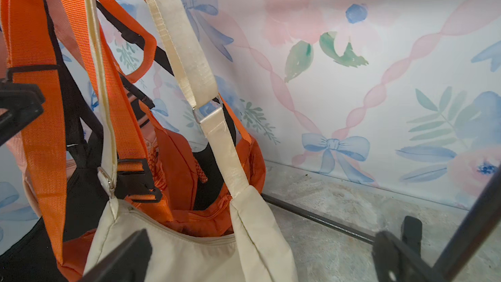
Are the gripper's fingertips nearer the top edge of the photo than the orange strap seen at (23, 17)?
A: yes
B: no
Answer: B
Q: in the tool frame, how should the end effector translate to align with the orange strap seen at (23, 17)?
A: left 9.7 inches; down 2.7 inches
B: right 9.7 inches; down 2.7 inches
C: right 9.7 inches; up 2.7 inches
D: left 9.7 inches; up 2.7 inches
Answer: D
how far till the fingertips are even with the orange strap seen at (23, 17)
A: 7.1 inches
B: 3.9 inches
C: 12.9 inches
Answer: A
